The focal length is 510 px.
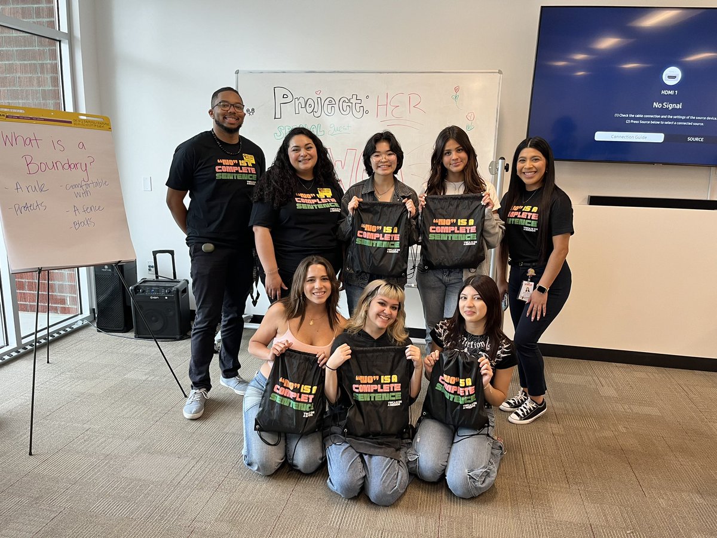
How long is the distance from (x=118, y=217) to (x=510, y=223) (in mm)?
2079

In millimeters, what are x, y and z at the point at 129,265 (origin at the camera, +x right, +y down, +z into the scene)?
(-1802, -26, 3971)

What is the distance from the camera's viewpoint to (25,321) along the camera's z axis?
3.79m

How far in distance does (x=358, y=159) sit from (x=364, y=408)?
2.07 meters

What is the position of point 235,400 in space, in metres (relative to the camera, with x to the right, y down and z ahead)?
(-0.69, 0.73, 2.82)

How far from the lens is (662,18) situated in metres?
3.08

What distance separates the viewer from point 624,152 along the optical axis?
3.26m

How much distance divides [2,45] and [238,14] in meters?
1.60

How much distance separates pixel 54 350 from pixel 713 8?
4.75 meters

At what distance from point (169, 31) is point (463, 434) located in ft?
11.5

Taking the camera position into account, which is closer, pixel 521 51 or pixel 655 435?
pixel 655 435

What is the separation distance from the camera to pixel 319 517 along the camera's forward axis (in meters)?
1.87

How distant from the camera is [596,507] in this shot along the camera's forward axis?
6.45ft

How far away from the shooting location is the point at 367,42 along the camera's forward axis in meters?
3.53

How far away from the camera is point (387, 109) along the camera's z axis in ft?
11.4

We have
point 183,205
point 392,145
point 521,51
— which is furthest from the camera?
point 521,51

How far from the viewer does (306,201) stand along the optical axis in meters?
2.36

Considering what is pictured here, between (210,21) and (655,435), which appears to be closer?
(655,435)

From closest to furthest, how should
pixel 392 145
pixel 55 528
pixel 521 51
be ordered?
1. pixel 55 528
2. pixel 392 145
3. pixel 521 51

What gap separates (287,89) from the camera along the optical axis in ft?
11.7

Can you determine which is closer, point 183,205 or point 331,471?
point 331,471

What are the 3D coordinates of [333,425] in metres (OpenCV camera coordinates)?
(-0.10, 0.66, 2.13)

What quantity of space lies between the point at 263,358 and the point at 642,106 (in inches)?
110
